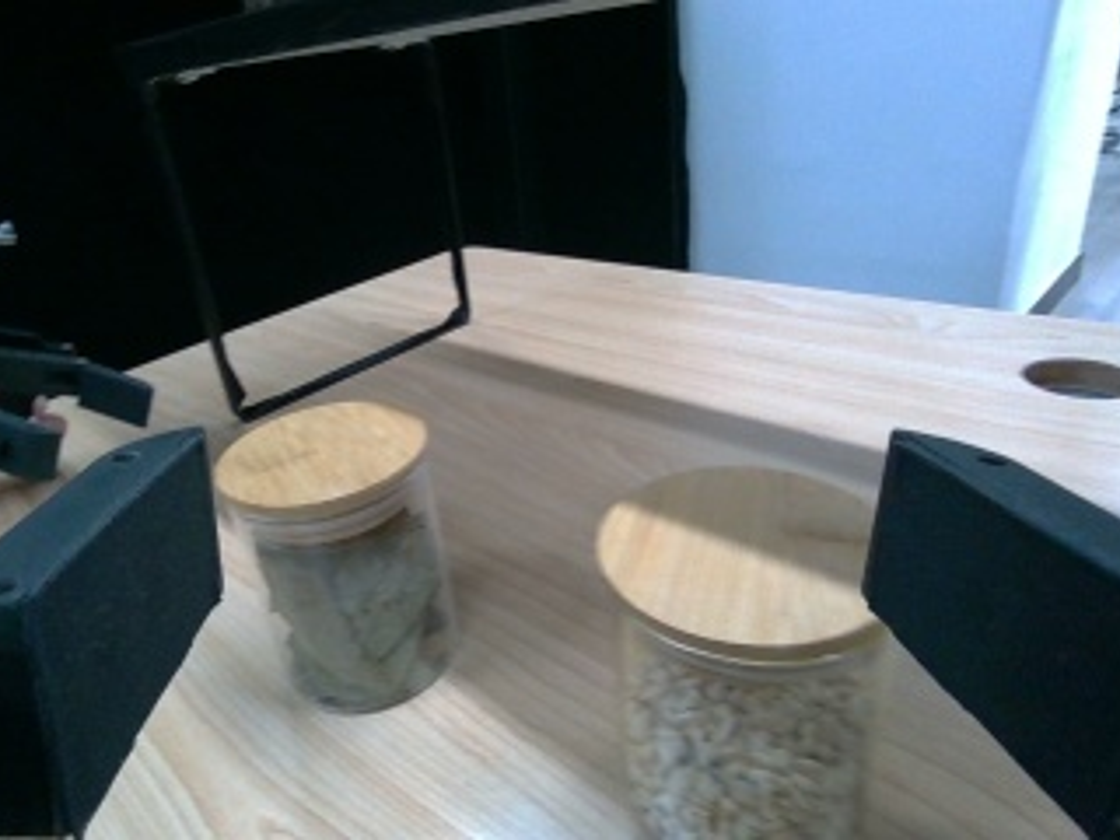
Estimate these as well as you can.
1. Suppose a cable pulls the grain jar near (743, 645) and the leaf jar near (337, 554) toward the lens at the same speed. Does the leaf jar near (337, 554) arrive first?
no
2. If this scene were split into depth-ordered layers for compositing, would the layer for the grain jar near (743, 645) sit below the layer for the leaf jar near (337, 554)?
no
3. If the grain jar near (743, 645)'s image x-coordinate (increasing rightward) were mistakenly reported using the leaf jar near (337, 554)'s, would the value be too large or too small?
too small
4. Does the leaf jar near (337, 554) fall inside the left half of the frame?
yes
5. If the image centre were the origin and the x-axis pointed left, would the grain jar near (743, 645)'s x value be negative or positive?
negative
